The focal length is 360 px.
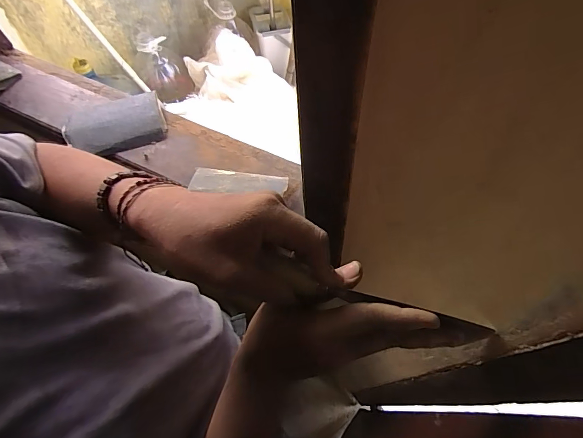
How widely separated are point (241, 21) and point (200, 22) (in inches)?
6.99

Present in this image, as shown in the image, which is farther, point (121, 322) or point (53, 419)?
point (121, 322)

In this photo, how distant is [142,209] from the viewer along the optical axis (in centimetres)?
25.2

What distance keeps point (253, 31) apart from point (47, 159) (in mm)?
1447

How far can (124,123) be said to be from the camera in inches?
24.75

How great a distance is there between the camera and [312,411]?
1148 mm

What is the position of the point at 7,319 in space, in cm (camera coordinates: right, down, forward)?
(-15.7, 5.6, 21.4)

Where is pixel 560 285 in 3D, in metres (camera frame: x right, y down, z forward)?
(0.125, 0.031, 0.159)

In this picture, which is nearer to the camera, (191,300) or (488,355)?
(488,355)

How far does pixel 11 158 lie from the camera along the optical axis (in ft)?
1.009

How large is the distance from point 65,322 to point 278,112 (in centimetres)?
125.8

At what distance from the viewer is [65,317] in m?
0.247

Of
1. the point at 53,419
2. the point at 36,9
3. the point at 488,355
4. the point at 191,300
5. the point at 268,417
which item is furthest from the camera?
the point at 36,9

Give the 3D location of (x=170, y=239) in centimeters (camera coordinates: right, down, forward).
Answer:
(-7.7, 1.3, 23.8)

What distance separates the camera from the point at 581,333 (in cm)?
16.3

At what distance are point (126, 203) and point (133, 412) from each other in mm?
139

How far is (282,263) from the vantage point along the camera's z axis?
266mm

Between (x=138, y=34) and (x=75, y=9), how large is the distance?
211 mm

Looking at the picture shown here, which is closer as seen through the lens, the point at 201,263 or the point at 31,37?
the point at 201,263

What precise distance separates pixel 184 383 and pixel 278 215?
7.08 inches

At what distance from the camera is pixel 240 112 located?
143.2cm

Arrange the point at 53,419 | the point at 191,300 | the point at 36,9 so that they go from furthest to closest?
the point at 36,9 > the point at 191,300 > the point at 53,419

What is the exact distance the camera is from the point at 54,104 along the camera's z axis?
0.684 metres
